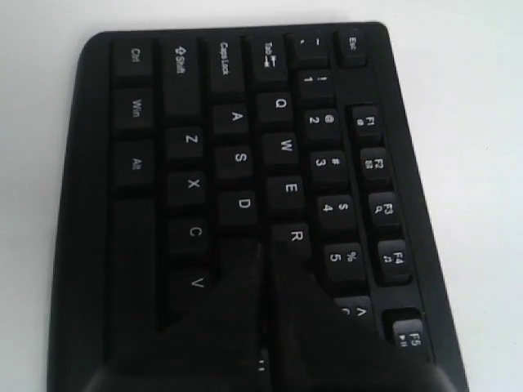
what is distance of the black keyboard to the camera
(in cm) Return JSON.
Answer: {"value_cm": 15.9}
